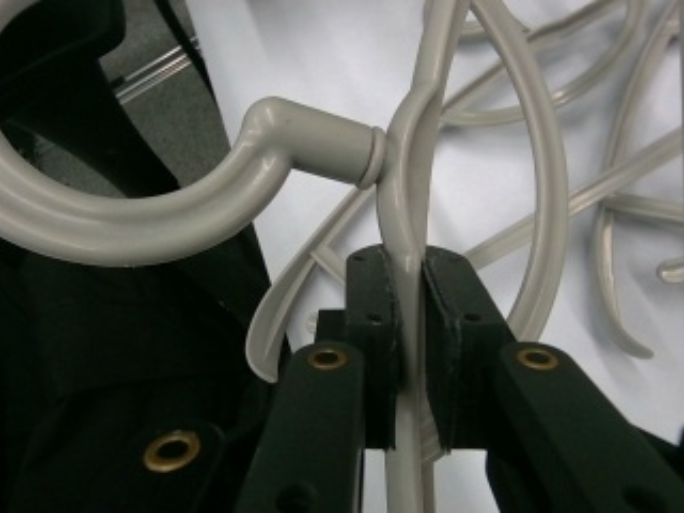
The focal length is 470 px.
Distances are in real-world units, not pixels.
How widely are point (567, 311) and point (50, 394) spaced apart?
0.28 m

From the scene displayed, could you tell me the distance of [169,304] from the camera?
34.7cm

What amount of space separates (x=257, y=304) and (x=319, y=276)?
15.0cm

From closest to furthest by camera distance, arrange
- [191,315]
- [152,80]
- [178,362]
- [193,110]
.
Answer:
[178,362], [191,315], [193,110], [152,80]

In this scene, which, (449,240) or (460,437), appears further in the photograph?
(449,240)

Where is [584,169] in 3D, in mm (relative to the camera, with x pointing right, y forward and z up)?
(123, 230, 44)

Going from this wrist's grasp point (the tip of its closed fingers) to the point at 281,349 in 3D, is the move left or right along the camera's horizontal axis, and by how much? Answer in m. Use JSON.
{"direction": "left", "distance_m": 0.046}

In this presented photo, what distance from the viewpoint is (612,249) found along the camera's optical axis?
0.693ft

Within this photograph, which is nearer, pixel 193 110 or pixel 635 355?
pixel 635 355

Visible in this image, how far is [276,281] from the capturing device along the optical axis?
0.24 m

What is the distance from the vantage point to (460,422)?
0.08 m

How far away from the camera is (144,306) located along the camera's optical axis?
328 millimetres

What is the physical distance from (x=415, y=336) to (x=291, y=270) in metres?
0.16

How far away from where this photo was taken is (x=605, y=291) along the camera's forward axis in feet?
0.64

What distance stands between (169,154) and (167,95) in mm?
201

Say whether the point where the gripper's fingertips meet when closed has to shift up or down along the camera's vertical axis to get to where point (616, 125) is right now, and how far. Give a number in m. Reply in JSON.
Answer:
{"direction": "up", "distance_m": 0.072}

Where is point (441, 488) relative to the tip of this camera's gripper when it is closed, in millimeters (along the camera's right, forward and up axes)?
(31, 93, -97)

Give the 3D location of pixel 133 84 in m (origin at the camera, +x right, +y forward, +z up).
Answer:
(-0.617, 1.399, 0.511)

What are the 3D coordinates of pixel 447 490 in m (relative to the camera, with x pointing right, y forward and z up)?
(0.047, 0.204, -0.104)

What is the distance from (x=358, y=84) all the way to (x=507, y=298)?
0.539 ft

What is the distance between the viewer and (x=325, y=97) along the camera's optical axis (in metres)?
0.30

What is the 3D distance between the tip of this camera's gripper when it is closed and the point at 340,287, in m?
0.14

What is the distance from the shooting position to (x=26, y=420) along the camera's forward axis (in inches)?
11.96

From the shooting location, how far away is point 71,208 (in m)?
0.08

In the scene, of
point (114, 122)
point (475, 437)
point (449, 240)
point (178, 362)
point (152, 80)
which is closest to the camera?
point (475, 437)

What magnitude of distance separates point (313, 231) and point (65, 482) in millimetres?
188
